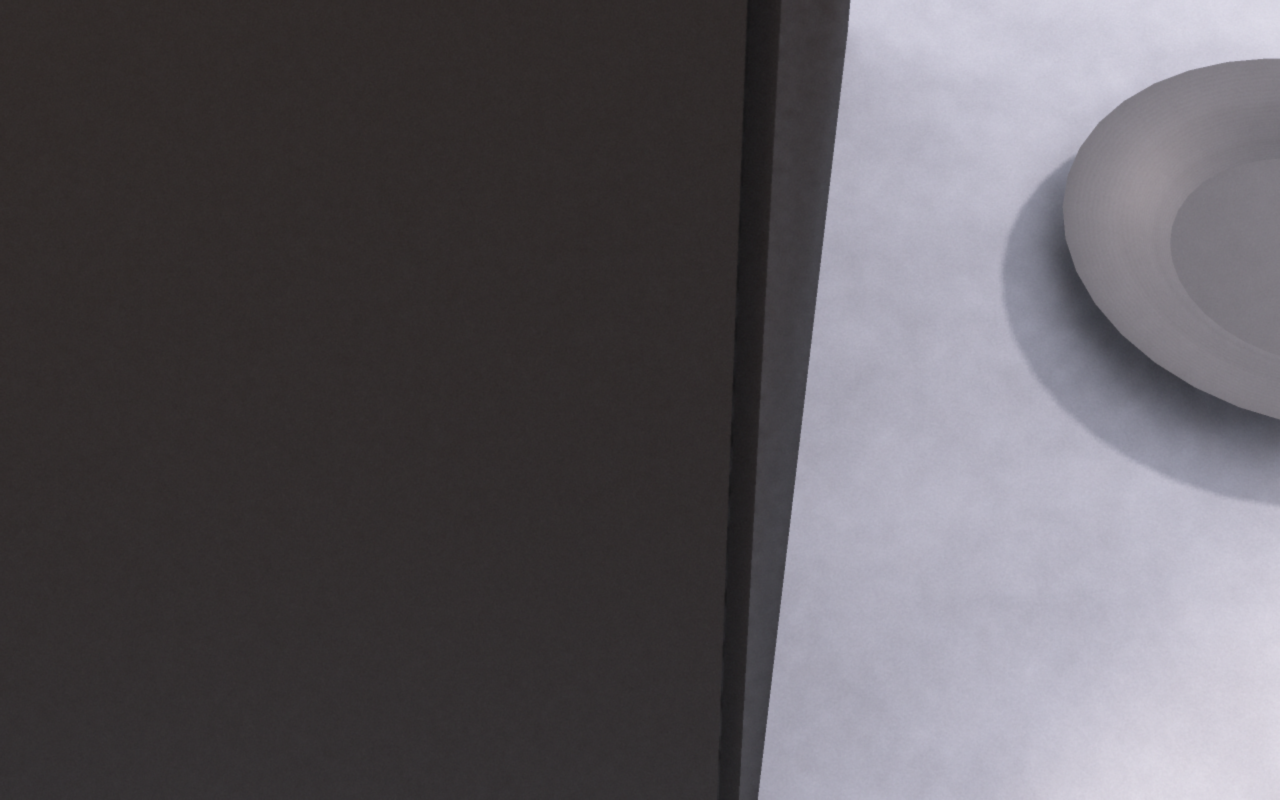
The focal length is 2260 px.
Guess how far pixel (570, 131) is from the lens.
about 0.267m
Of pixel (179, 729) and pixel (107, 242), which one is farther from the camera?
pixel (179, 729)
Give me the depth of pixel (702, 152).
about 0.267m
From where this photo was taken, how far away is pixel (1273, 79)?
about 0.670m
Looking at this photo, what's the depth of pixel (1251, 258)?
about 0.637m
